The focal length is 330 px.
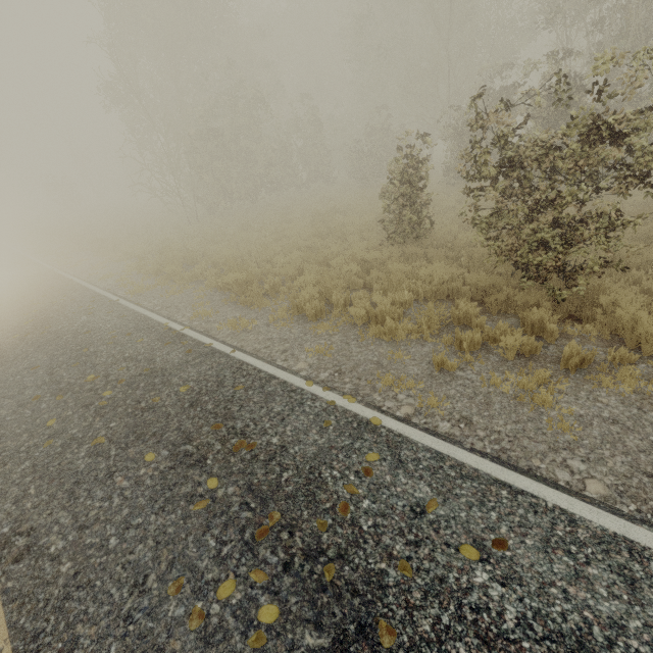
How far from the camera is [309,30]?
30906 mm

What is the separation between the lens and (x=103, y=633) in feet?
8.14

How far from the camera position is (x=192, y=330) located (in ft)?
23.5

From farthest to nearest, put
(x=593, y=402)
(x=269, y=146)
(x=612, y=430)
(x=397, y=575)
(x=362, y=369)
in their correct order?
(x=269, y=146)
(x=362, y=369)
(x=593, y=402)
(x=612, y=430)
(x=397, y=575)

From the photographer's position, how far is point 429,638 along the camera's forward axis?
222 centimetres

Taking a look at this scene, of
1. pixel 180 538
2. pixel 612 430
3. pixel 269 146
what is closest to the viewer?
pixel 180 538

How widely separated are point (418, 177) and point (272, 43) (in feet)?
111

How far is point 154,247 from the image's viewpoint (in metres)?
15.2

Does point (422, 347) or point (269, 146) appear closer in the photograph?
point (422, 347)

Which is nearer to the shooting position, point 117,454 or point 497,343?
point 117,454

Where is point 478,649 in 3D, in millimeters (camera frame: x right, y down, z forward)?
(993, 2117, 2141)

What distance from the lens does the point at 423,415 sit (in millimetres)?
4215

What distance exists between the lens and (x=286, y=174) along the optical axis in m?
22.9

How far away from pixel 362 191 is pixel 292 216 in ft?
20.5

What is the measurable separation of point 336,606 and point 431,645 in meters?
0.68

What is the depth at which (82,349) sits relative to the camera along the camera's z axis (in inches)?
270

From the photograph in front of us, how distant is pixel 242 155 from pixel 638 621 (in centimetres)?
2330

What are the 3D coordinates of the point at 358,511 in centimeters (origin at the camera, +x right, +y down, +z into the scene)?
(30, 173, 306)

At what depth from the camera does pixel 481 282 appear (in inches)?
274

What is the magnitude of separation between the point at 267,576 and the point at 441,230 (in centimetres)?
994

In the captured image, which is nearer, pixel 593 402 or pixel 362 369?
pixel 593 402

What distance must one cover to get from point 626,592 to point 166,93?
30897 mm

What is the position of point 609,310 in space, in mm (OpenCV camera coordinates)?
(4648, -260, 5359)
